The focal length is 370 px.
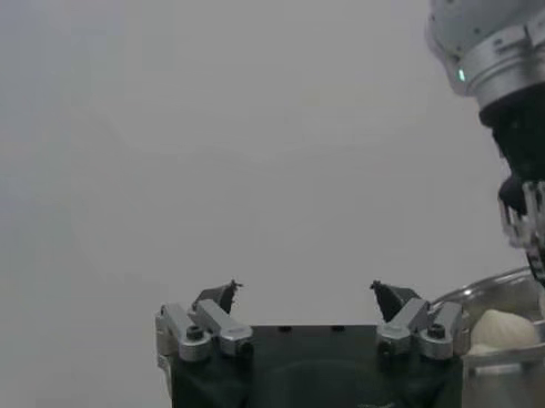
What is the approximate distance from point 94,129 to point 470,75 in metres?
0.681

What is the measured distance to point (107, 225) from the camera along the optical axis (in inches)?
28.48

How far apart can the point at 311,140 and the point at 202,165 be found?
0.231 meters

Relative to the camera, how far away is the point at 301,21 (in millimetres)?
816

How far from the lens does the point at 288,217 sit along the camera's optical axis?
73.7 centimetres

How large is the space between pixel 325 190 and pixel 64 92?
56.7 cm

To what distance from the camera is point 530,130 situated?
0.321 meters

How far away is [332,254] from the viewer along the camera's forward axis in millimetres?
726

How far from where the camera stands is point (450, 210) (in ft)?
2.467

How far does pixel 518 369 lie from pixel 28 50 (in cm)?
95.8

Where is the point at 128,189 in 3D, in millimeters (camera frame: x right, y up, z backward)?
(-286, 29, -735)

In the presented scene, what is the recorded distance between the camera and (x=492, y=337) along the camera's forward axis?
41.8cm

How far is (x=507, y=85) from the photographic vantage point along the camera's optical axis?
323 millimetres

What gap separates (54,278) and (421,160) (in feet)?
2.534

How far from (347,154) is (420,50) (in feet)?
1.010

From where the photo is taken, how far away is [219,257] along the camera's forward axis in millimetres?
720

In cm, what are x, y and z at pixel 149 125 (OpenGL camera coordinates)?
(-25.1, 15.9, -75.7)

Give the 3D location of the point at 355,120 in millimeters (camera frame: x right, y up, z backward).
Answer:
(179, 179, -781)
